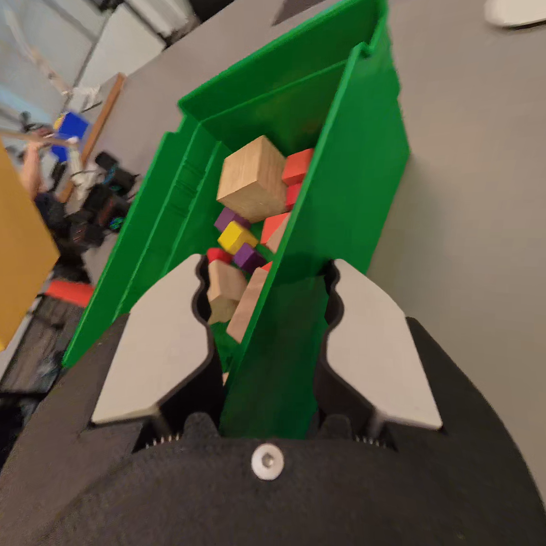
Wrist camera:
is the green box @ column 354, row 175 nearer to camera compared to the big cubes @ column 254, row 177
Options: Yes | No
Yes

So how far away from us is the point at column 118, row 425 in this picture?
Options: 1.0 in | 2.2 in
2.2 in

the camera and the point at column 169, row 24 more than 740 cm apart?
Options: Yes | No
No

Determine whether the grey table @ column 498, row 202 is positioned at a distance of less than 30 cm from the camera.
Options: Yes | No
Yes

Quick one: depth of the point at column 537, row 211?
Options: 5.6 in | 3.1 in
5.6 in

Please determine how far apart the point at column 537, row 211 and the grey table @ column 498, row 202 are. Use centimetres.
1.8 cm

